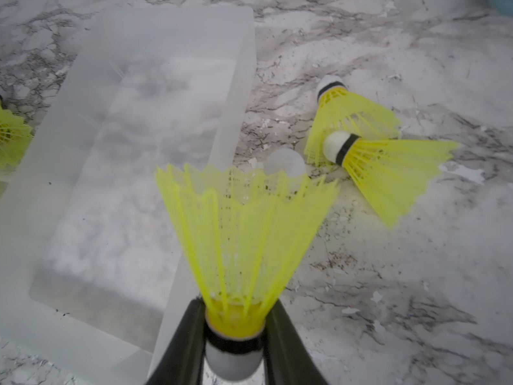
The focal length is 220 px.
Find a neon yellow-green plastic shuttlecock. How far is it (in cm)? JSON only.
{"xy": [347, 112], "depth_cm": 15.7}
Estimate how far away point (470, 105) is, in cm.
18.9
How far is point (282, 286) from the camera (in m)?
0.078
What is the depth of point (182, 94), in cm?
24.8
